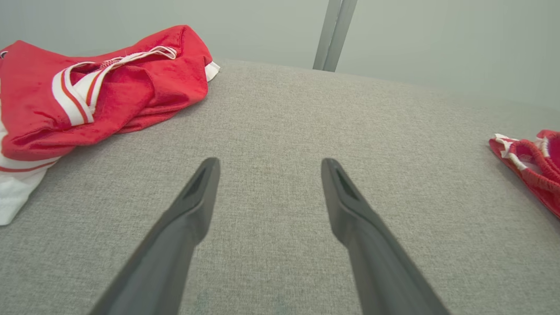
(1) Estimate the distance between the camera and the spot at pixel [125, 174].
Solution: Approx. 203 millimetres.
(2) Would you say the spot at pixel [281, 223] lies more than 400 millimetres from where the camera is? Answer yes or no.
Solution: No.
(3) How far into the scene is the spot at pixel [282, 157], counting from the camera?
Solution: Approx. 248 millimetres.
